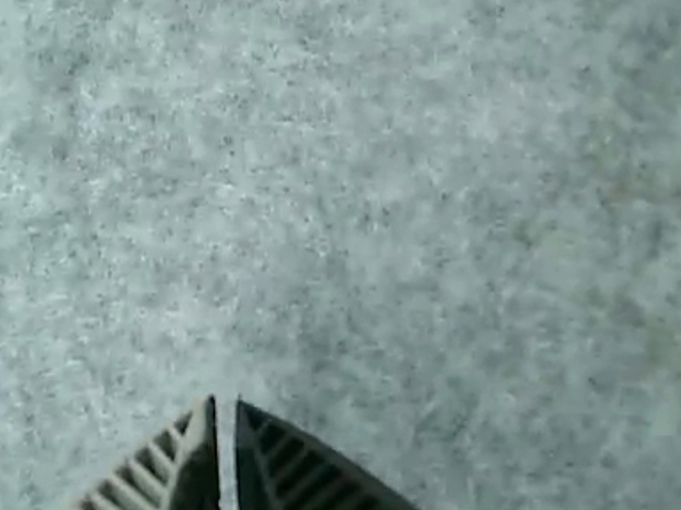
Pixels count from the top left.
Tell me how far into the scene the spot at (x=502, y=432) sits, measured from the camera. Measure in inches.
I'd estimate 6.4 inches.
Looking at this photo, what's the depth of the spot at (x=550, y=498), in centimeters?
Estimated at 16.1 centimeters.
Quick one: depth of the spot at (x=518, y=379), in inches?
I'd estimate 6.5 inches.
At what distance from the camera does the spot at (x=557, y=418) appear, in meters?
0.164 meters.
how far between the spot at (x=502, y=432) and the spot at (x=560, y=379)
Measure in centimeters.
Roughly 1.6 centimeters in a straight line.
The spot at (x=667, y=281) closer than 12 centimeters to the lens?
no
